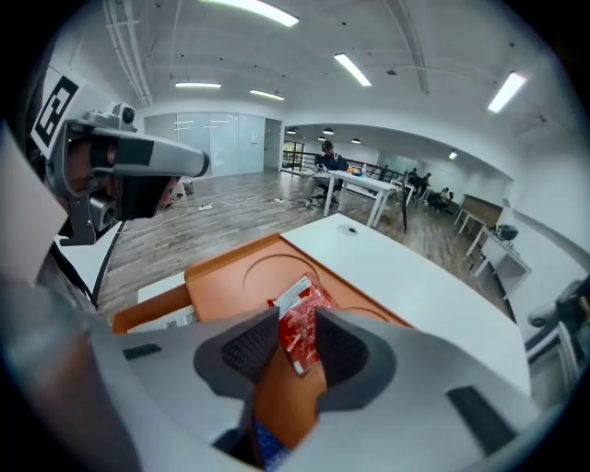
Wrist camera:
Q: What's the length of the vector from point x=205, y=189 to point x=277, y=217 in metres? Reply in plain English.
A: Between point x=205, y=189 and point x=277, y=217, the distance is 2.35m.
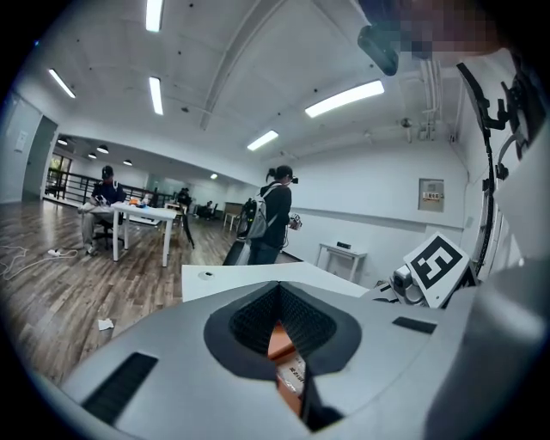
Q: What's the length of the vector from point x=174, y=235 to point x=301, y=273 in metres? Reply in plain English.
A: Between point x=174, y=235 and point x=301, y=273, the distance is 3.45m.
